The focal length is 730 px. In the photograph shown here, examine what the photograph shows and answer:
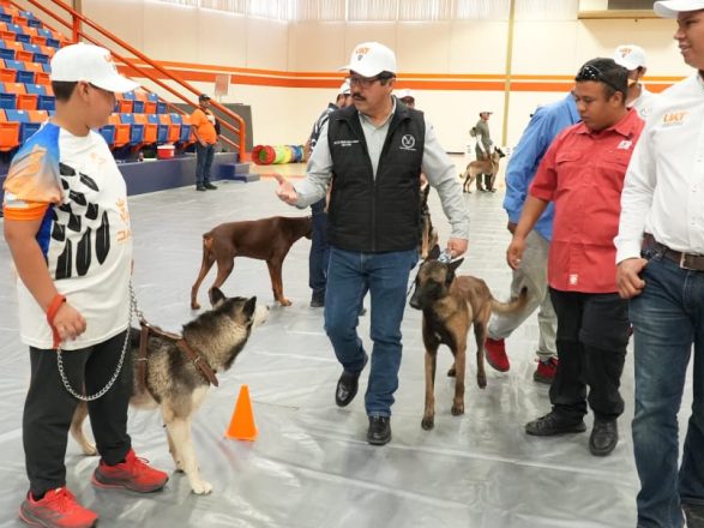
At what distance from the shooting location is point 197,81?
73.4ft

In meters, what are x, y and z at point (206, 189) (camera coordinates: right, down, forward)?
(-3.01, -1.55, 15.07)

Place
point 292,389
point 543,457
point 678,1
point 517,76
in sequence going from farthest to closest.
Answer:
point 517,76
point 292,389
point 543,457
point 678,1

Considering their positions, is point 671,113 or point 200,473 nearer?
point 671,113

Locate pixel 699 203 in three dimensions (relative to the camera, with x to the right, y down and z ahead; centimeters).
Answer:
(109, -19, 232)

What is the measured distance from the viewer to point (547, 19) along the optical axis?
79.5 feet

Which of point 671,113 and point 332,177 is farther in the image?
point 332,177

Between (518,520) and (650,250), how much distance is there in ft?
3.94

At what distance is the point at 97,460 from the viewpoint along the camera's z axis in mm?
3335

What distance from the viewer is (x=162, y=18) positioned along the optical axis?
21.3 metres

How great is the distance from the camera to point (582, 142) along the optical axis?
3.50m

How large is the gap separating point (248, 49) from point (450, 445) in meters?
22.4

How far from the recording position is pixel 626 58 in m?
4.43

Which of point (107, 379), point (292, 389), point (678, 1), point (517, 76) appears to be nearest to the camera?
point (678, 1)

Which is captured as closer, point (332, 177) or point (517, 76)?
point (332, 177)

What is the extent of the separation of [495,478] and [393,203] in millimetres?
1352

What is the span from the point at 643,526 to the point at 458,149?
78.6 ft

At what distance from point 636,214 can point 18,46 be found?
14767 mm

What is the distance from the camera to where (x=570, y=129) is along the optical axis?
3.62 m

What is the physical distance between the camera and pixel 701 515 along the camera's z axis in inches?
110

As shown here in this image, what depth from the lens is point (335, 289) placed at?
3716 millimetres

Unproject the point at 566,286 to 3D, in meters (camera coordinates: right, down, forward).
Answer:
(1.02, 0.11, 3.50)

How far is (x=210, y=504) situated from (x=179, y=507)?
0.41ft
